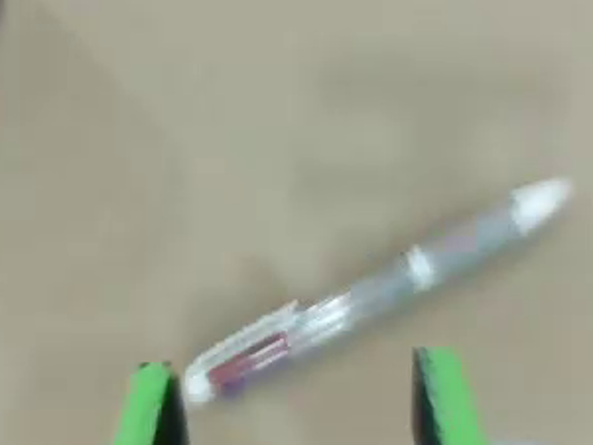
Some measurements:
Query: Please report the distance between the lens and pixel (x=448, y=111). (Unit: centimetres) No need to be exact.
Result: 23 cm.
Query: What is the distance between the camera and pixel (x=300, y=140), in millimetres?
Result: 239 mm.
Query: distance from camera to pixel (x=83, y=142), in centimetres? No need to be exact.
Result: 25 cm.
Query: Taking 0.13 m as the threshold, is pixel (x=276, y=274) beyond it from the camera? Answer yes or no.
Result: Yes.
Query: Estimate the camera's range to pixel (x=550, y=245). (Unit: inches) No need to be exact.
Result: 9 in.
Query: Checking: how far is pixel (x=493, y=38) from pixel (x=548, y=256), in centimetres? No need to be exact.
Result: 8 cm.
